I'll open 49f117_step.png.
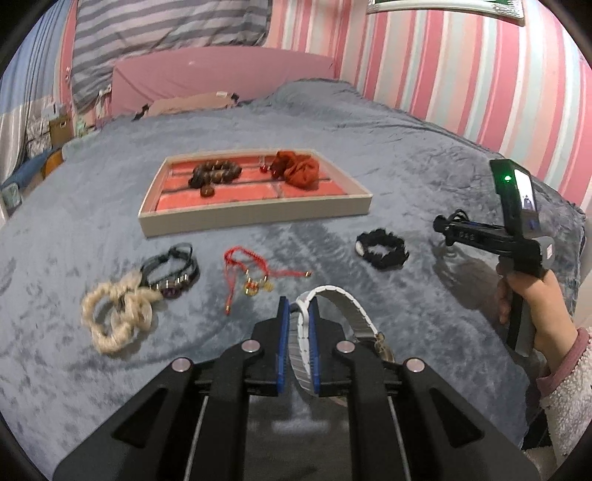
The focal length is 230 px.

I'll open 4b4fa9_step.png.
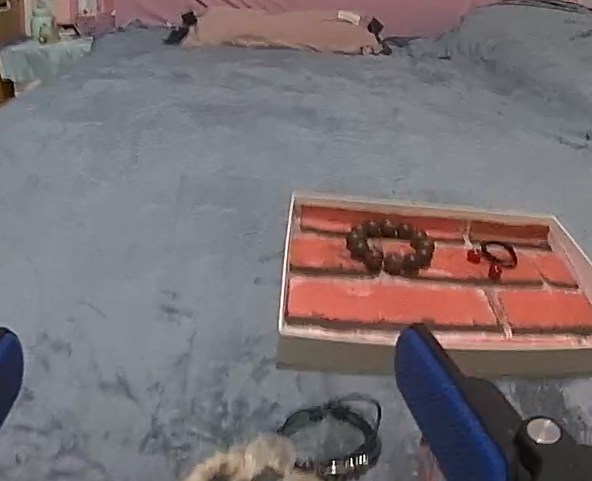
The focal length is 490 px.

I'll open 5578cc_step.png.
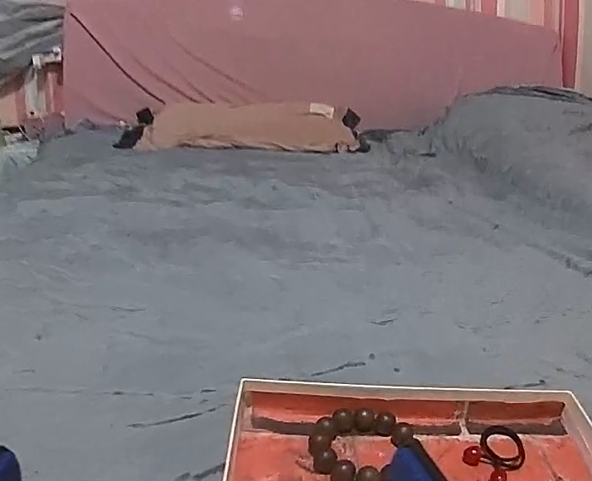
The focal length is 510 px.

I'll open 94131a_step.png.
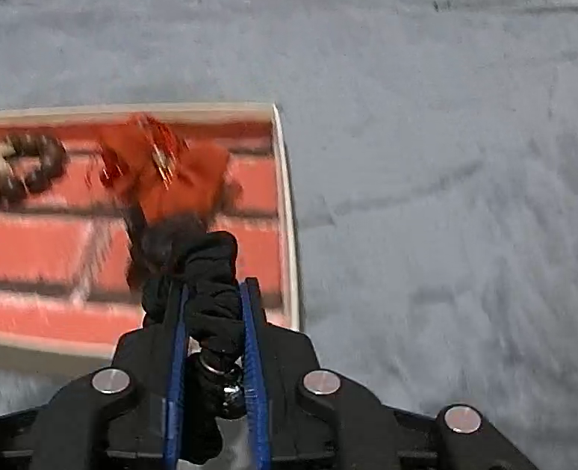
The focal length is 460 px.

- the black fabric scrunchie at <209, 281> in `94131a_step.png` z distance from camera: 12 centimeters
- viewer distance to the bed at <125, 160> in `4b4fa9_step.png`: 68 centimeters
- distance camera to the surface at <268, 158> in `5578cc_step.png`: 139 centimeters
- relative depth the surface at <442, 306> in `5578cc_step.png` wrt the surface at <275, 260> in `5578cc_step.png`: -10 centimeters
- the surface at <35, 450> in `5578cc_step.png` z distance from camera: 35 centimeters
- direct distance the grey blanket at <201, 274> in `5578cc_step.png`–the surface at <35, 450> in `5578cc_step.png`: 37 centimeters
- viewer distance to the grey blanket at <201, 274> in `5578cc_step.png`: 69 centimeters
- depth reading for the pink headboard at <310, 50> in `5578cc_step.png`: 182 centimeters
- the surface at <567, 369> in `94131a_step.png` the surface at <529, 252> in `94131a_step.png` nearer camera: the surface at <567, 369> in `94131a_step.png`
